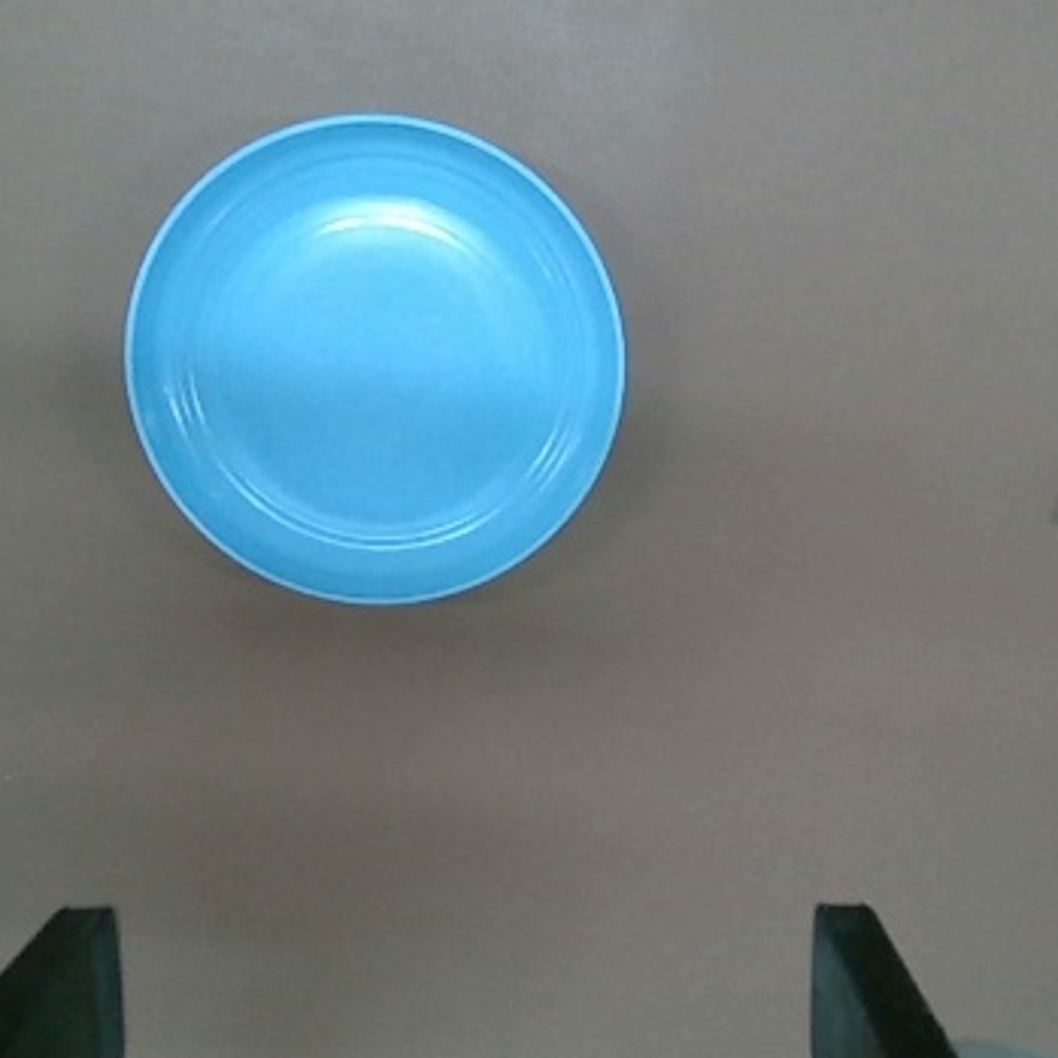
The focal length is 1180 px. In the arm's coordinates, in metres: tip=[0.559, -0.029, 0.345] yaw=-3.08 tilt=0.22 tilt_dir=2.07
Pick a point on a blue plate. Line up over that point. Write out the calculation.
Blue plate: at (374, 353)
Spot straight below the gripper: (438, 403)
Offset right in the image ≈ -0.026 m
Offset up in the image ≈ 0.022 m
Image right, in the arm's axes = (cos(yaw), sin(yaw)) = (cos(-3.08), sin(-3.08)) = (-0.998, -0.062)
Image up, in the arm's axes = (-sin(yaw), cos(yaw)) = (0.062, -0.998)
Move = offset right × image right + offset up × image up = -0.026 × (-0.998, -0.062) + 0.022 × (0.062, -0.998) = (0.027, -0.020) m
New position = tip + move = (0.559, -0.029) + (0.027, -0.020) = (0.586, -0.049) m
Length of the move = √(0.027² + (-0.020)²) = 0.034 m
Lined up before moving (within 0.02 m)? 0.034 ≥ 0.02, so no
